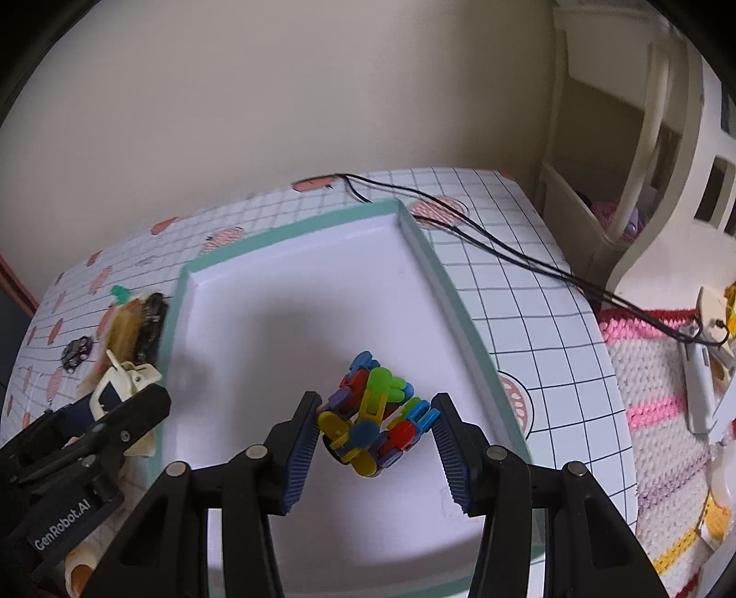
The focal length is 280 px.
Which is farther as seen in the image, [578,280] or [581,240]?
[581,240]

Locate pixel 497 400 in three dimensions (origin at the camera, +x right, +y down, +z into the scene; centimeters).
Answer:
(7.0, 4.3, 14.2)

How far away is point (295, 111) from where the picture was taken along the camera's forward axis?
31.0cm

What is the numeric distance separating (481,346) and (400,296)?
8.2cm

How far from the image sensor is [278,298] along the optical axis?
0.760ft

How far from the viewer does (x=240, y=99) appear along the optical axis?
0.28 meters

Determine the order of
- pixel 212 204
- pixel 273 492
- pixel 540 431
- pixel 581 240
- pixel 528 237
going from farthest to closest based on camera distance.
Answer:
pixel 212 204 → pixel 581 240 → pixel 528 237 → pixel 540 431 → pixel 273 492

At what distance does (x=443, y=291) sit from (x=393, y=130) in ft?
0.96

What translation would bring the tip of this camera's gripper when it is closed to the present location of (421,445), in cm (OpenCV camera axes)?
(2.8, 3.5, 2.5)

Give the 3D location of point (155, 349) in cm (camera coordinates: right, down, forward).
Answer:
(-19.3, 2.3, 19.8)

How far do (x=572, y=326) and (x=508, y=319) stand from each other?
0.06 m

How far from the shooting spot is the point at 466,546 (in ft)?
0.38

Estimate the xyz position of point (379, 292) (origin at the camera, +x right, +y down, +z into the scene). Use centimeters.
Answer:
(0.6, -2.4, 22.2)

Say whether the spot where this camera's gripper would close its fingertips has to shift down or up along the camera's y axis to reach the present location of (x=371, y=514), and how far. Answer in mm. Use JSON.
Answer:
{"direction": "down", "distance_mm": 71}

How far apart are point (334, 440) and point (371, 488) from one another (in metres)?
0.07

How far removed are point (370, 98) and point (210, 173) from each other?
0.940ft

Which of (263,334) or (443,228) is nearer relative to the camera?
(263,334)

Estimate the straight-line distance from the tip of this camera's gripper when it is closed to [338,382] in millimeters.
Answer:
59

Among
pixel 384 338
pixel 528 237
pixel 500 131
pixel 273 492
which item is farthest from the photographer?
pixel 500 131

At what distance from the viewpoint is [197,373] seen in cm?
19.9

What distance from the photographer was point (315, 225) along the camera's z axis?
9.95 inches

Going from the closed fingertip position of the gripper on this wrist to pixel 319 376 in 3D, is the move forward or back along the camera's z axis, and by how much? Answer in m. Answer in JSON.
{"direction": "forward", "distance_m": 0.058}

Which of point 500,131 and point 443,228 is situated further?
point 500,131

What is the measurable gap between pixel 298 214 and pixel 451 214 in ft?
0.57

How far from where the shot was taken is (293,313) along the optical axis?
22.0 centimetres

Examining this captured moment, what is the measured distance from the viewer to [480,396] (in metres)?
0.16

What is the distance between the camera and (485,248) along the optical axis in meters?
0.24
